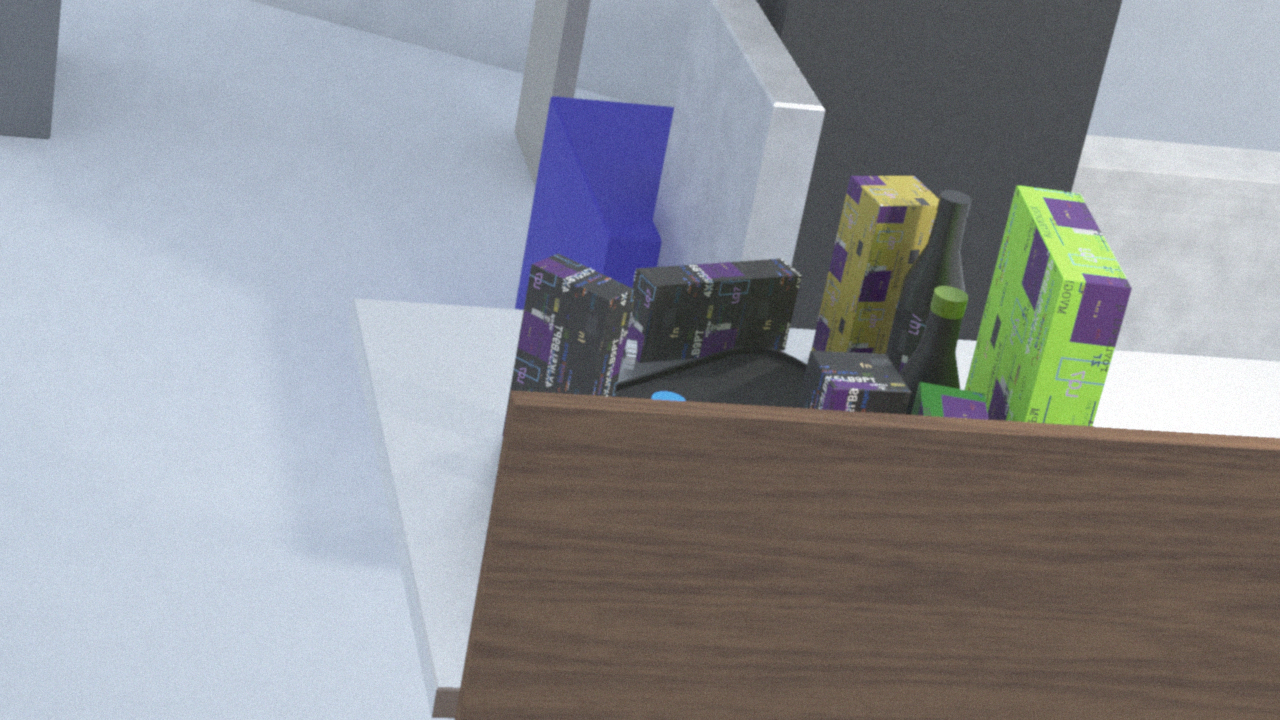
Q: Depth estimate for the box @ (872, 261), please.
A: 8.6 feet B: 3.9 feet C: 5.8 feet
A: A: 8.6 feet
Q: Compute the depth of the spot at pixel (542, 263) in camera coordinates.
A: 15.9 feet B: 7.9 feet
A: B: 7.9 feet
Q: What is the depth value of the spot at pixel (780, 261)?
A: 8.9 feet B: 3.0 feet C: 5.1 feet
A: A: 8.9 feet
Q: Can you tell how far the spot at pixel (533, 309) is from the camera?
A: 7.9 feet B: 12.0 feet
A: A: 7.9 feet
